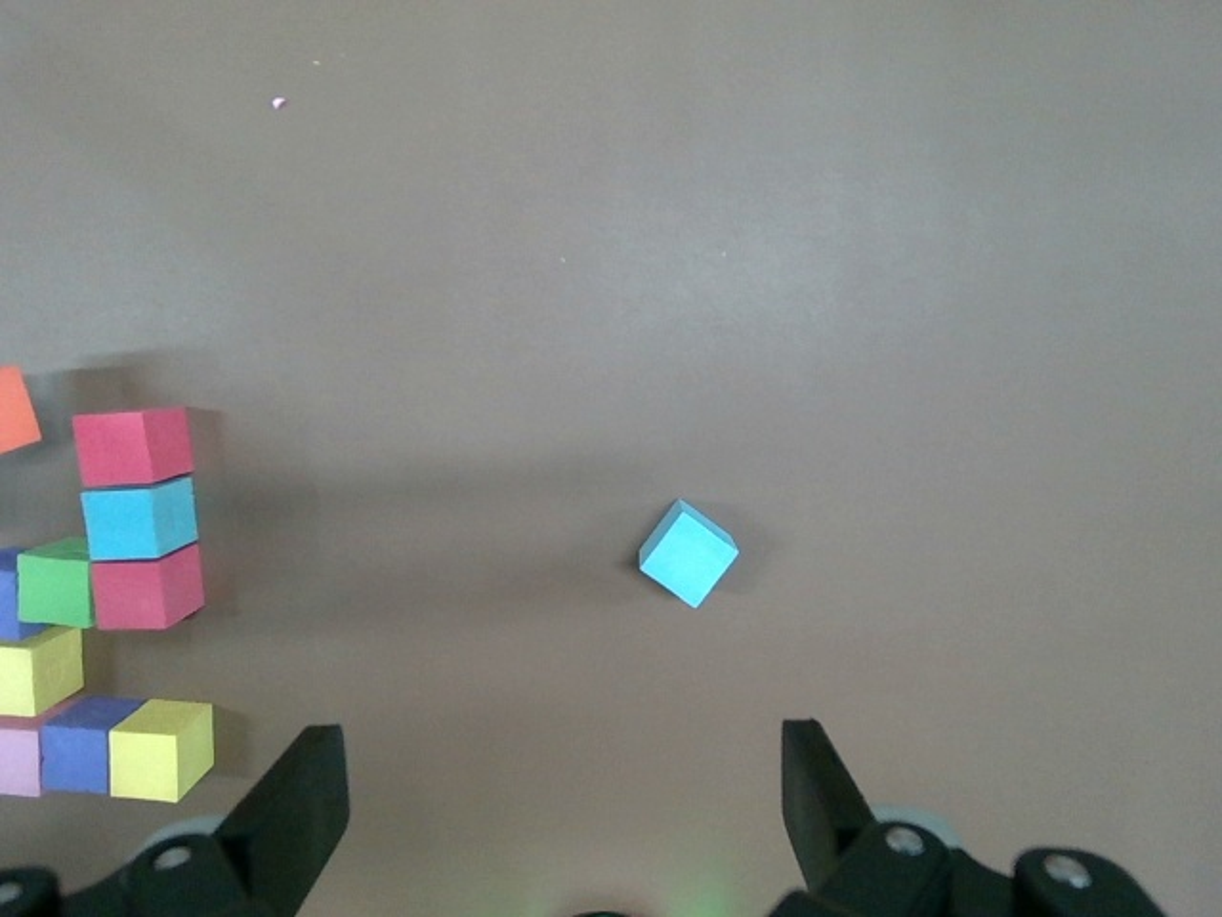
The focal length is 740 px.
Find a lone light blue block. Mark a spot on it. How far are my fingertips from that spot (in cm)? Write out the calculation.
Where the fingertips would meet: pixel (567, 730), depth: about 16.4 cm
Lone light blue block: pixel (688, 551), depth: about 60.8 cm
Ahead = object depth - fingertip depth = 60.8 - 16.4 = 44.4 cm
Right of the fingertips: about 7.0 cm
Down from the fingertips: about 1.4 cm
Distance = sqrt(ahead^2 + right^2 + down^2) = sqrt(44.4^2 + 7.0^2 + 1.4^2) = 45.0 cm
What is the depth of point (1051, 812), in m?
0.696
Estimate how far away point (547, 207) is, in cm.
62.7
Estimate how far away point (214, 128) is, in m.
0.623
